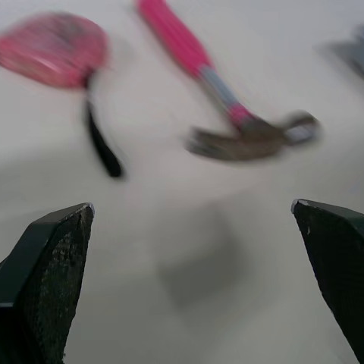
Between the hammer at pixel (227, 98) and the spot at pixel (194, 315), the object deeper in the scene is the hammer at pixel (227, 98).
Between the spot at pixel (101, 162) and the spot at pixel (215, 130), the object deeper in the scene is the spot at pixel (215, 130).
Between the spot at pixel (65, 300) and the spot at pixel (238, 138), the object deeper in the scene is the spot at pixel (238, 138).
